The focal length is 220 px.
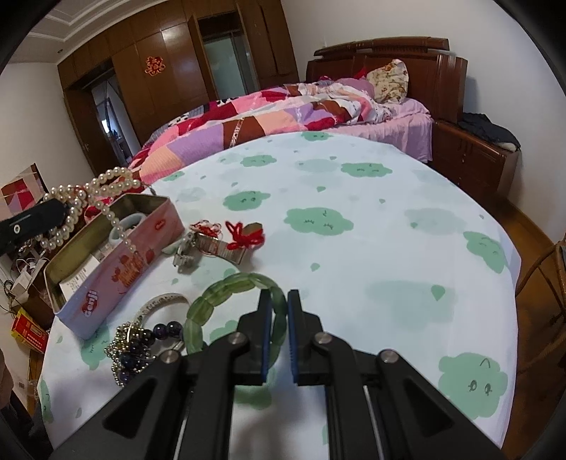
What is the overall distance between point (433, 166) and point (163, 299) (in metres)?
1.51

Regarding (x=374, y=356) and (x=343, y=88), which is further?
(x=343, y=88)

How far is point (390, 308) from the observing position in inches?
5.09

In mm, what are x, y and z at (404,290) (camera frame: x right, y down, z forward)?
(93, 36, 135)

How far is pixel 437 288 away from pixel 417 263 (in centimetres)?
2.8

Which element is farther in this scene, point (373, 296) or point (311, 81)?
point (311, 81)

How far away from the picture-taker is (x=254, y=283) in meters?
0.12

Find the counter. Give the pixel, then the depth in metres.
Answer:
[371, 247], 0.174 metres

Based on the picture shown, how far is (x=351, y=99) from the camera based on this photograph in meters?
0.96

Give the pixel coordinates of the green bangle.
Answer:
(219,293)

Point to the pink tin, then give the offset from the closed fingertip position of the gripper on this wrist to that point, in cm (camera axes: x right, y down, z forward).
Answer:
[117, 262], offset (-16.9, -1.5, 5.3)

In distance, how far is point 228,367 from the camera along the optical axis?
0.205 ft

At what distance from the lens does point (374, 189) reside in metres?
0.23

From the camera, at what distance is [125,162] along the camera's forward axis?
338.3 cm

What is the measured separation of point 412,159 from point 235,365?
1.109 feet

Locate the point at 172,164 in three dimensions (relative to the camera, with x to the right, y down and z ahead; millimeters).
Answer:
(-427, -317, 776)

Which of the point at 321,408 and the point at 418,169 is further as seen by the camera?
the point at 418,169

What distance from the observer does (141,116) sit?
2.32 metres

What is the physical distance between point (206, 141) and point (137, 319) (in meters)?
0.82

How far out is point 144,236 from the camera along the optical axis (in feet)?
0.69
